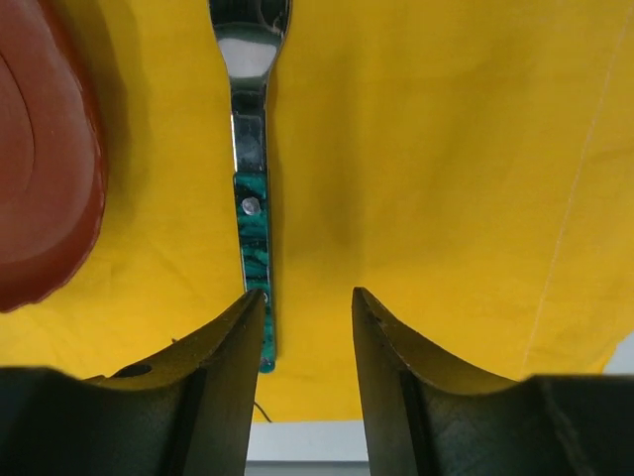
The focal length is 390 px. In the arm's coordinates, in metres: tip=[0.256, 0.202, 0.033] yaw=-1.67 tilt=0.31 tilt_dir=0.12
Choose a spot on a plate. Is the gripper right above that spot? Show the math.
Plate: at (52, 151)
Going straight down, the gripper lands at: (310, 265)
Error right in the picture: about -0.093 m
Error up in the picture: about 0.049 m
Picture right, in the arm's axes = (cos(yaw), sin(yaw)) = (cos(-1.67), sin(-1.67)) = (-0.099, -0.995)
Picture up, in the arm's axes = (-sin(yaw), cos(yaw)) = (0.995, -0.099)
Move = error right * picture right + error up * picture up = -0.093 * (-0.099, -0.995) + 0.049 * (0.995, -0.099) = (0.058, 0.088) m
Goal = tip + move = (0.256, 0.202) + (0.058, 0.088) = (0.314, 0.290) m
Distance to move = sqrt(0.058^2 + 0.088^2) = 0.105 m
Lined up (within 0.02 m)? 0.105 >= 0.02, so no
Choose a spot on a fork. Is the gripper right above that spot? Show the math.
Fork: at (250, 27)
Going straight down, the gripper lands at: (310, 265)
Error right in the picture: about -0.017 m
Error up in the picture: about 0.090 m
Picture right, in the arm's axes = (cos(yaw), sin(yaw)) = (cos(-1.67), sin(-1.67)) = (-0.099, -0.995)
Picture up, in the arm's axes = (-sin(yaw), cos(yaw)) = (0.995, -0.099)
Move = error right * picture right + error up * picture up = -0.017 * (-0.099, -0.995) + 0.090 * (0.995, -0.099) = (0.091, 0.008) m
Goal = tip + move = (0.256, 0.202) + (0.091, 0.008) = (0.347, 0.210) m
Distance to move = sqrt(0.091^2 + 0.008^2) = 0.091 m
Lined up (within 0.02 m)? 0.091 >= 0.02, so no
